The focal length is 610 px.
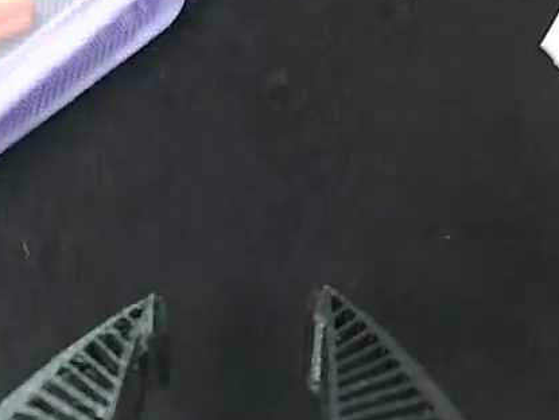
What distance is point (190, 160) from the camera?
0.168 m

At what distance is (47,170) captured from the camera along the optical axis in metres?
0.159

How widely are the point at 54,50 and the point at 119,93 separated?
24mm

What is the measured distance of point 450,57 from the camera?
0.197 m

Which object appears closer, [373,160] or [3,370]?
[3,370]

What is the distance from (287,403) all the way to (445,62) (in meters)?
0.113

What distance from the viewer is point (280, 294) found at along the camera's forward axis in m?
0.164

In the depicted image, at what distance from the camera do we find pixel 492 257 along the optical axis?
18.1 centimetres

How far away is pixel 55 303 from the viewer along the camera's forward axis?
15.0 centimetres

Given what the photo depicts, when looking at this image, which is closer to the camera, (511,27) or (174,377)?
(174,377)

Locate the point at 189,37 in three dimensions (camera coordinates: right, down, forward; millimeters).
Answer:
(-26, -51, 179)

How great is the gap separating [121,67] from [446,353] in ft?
0.393

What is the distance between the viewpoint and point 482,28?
20.2 centimetres

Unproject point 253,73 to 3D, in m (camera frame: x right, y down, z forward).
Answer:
(-0.008, -0.040, 0.180)

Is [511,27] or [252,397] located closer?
[252,397]

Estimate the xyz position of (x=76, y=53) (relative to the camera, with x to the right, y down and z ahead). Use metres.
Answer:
(-0.052, -0.040, 0.153)

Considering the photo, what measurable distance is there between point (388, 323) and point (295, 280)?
28 mm

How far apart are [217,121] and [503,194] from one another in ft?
0.283

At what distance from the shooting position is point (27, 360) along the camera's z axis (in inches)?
5.71

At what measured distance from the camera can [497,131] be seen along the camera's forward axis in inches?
7.60
